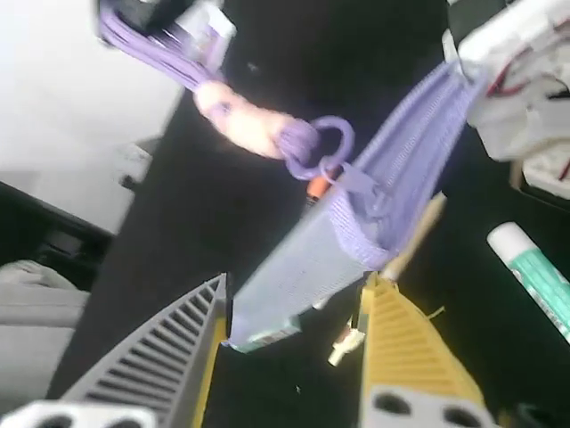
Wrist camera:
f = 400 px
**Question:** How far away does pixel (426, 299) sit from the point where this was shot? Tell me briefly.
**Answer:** Around 29.2 cm.

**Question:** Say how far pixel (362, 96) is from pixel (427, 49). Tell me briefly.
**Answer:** Roughly 7.6 cm.

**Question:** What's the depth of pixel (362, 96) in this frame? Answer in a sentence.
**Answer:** Its depth is about 43.7 cm.

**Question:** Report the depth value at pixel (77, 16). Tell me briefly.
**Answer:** Approximately 107.3 cm.

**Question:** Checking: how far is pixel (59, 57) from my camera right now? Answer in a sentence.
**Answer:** The camera is 116.4 cm from pixel (59, 57).

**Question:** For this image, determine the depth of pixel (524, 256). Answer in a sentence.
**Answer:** It's about 23.4 cm away.

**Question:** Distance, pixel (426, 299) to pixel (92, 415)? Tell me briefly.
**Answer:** Looks like 26.3 cm.

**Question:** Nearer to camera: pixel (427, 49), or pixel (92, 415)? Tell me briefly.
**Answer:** Should be pixel (92, 415).

